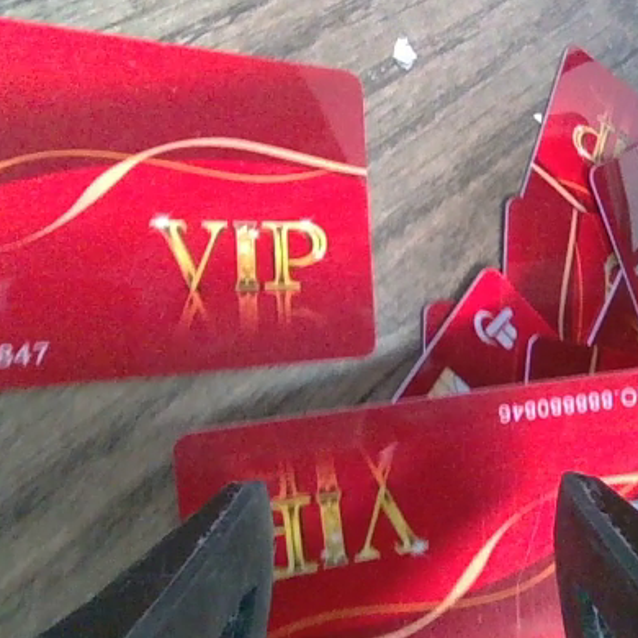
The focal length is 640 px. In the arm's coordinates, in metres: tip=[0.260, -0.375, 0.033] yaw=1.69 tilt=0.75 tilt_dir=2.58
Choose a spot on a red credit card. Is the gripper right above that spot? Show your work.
Red credit card: at (121, 205)
Spot straight below the gripper: (391, 508)
Error right in the picture ≈ -0.041 m
Error up in the picture ≈ 0.047 m
Picture right, in the arm's axes = (cos(yaw), sin(yaw)) = (cos(1.69), sin(1.69)) = (-0.119, 0.993)
Picture up, in the arm's axes = (-sin(yaw), cos(yaw)) = (-0.993, -0.119)
Move = error right × picture right + error up × picture up = -0.041 × (-0.119, 0.993) + 0.047 × (-0.993, -0.119) = (-0.042, -0.046) m
Target = tip + move = (0.260, -0.375) + (-0.042, -0.046) = (0.218, -0.421) m
Distance to move = √((-0.042)² + (-0.046)²) = 0.062 m
Lined up (within 0.02 m)? 0.062 ≥ 0.02, so no
